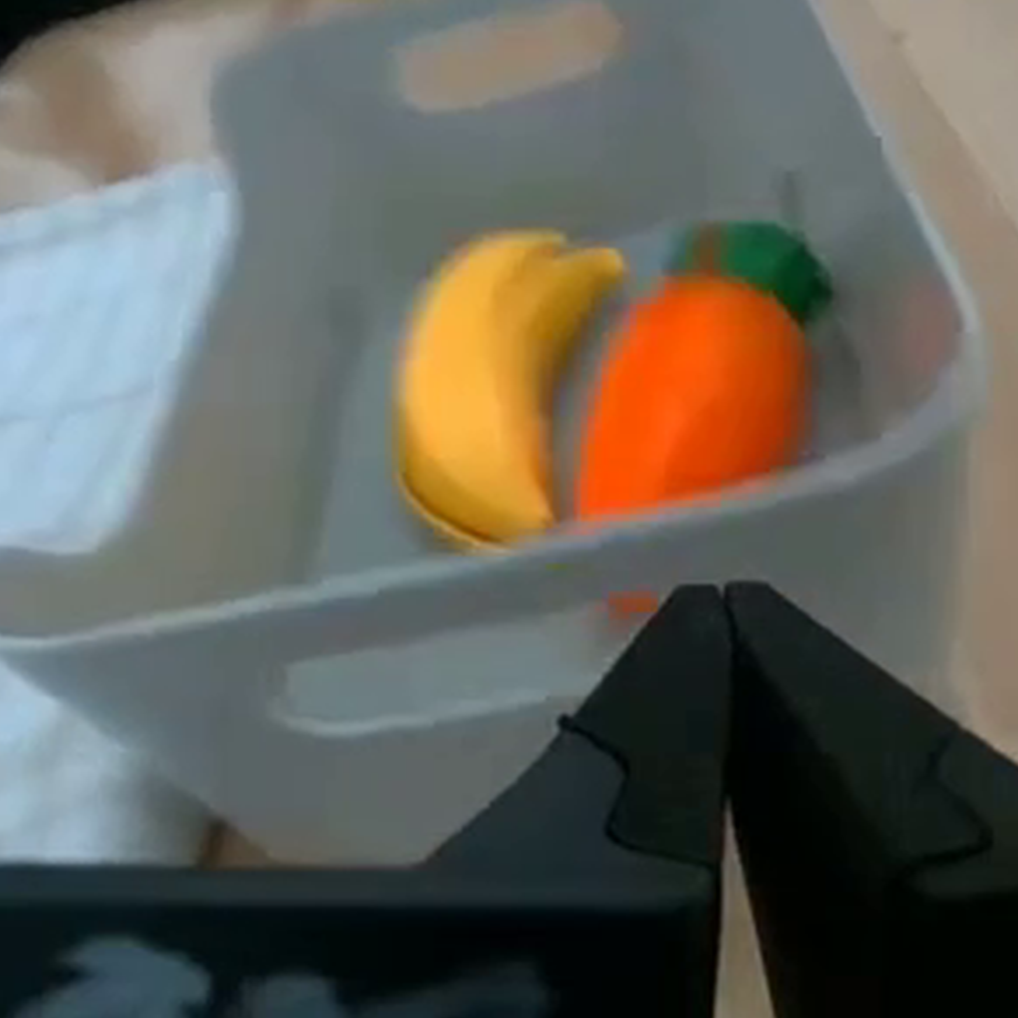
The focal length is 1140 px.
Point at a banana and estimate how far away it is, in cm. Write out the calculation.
Position in the image: (505, 306)
Edges: (399, 359), (548, 400)
Size in pixels = √((548 - 399)² + (400 - 359)²) = 155 px
Actual size ≈ 3.3 cm
Depth = focal length × actual size / size in pixels = 1140 × 3.3 / 155 = 24.3 cm
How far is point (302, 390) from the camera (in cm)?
26.8
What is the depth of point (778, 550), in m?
0.131
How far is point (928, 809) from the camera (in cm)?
6.3
